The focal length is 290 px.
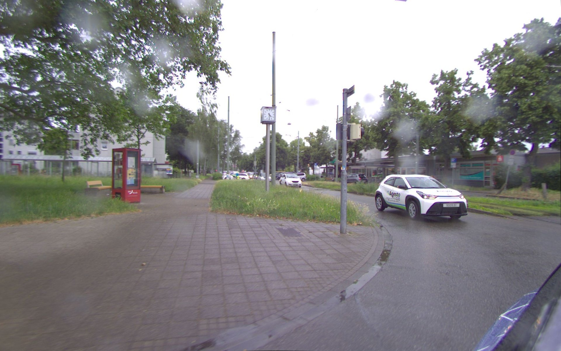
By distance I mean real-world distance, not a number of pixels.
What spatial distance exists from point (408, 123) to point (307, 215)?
28.9m

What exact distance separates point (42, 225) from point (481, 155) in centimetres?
3818

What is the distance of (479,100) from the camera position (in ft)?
80.0

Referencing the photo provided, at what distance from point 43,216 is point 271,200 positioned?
7.21 m

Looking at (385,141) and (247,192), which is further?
(385,141)

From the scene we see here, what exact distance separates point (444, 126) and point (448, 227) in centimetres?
2335

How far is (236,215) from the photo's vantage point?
9552mm

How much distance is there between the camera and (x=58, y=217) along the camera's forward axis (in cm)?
810

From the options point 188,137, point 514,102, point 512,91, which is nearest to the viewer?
point 514,102

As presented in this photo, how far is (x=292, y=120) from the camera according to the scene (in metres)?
42.8

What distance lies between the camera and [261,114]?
1639 centimetres

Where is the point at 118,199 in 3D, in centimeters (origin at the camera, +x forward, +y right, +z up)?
(1012, -553, -91)

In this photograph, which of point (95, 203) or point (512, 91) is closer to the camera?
point (95, 203)

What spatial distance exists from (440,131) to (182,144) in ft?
155

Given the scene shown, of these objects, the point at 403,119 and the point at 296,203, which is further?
the point at 403,119

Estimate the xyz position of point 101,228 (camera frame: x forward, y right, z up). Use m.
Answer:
(7.17, -4.33, -1.33)

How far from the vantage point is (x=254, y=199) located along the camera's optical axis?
11.6 m

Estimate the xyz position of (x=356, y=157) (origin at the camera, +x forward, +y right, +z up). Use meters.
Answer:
(49.71, 13.73, 2.45)

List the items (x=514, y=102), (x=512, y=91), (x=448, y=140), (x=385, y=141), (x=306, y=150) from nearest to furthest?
1. (x=514, y=102)
2. (x=512, y=91)
3. (x=448, y=140)
4. (x=385, y=141)
5. (x=306, y=150)

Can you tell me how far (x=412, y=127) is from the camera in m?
34.7

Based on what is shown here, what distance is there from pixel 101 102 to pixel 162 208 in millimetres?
11920

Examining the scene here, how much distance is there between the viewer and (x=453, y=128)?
1154 inches

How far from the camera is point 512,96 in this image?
20760 mm
